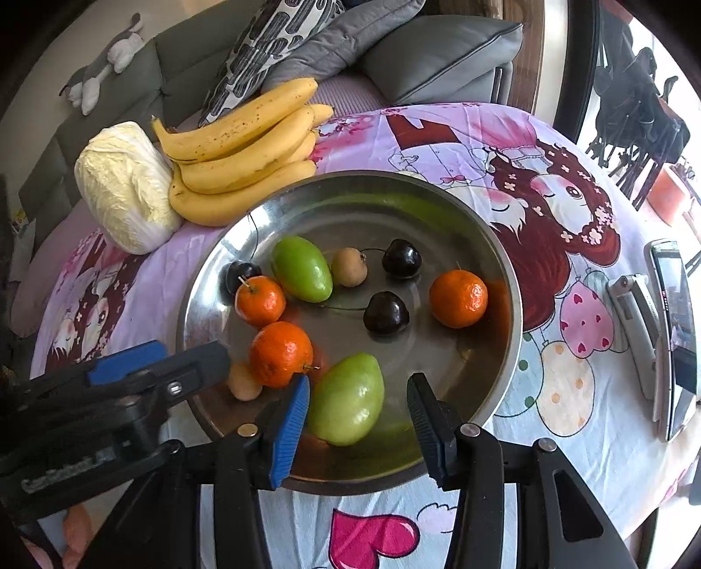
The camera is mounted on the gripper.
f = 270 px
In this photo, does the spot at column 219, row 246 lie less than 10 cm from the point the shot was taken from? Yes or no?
no
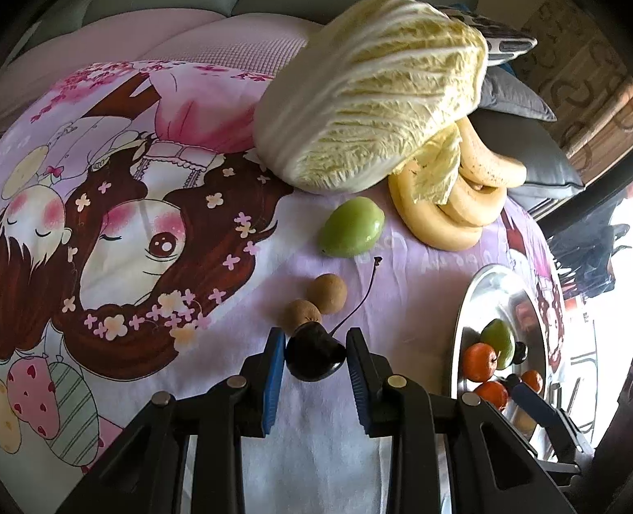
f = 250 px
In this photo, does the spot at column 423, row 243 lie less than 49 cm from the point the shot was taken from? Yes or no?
yes
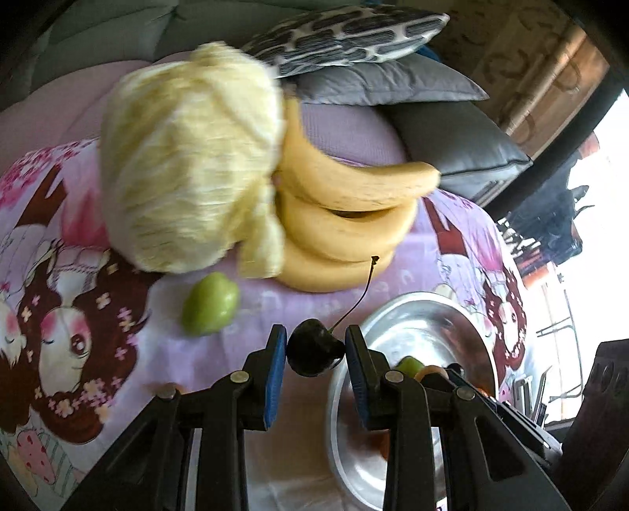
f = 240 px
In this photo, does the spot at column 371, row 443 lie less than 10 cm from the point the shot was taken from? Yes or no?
no
